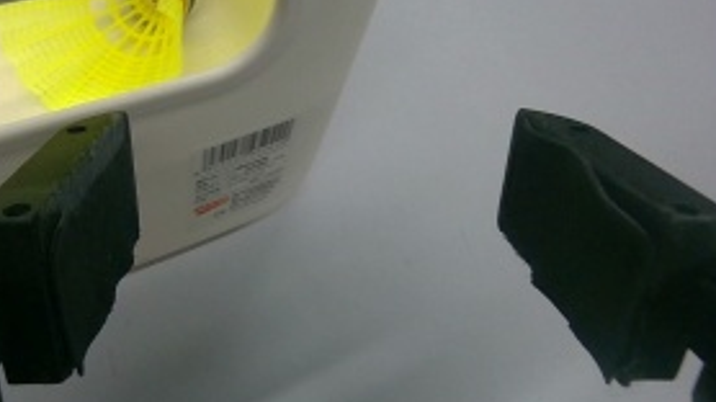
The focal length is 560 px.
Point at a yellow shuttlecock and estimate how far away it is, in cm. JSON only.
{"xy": [88, 39], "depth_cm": 22.4}
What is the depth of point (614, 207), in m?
0.077
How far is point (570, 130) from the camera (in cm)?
9.3
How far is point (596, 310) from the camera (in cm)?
8.0
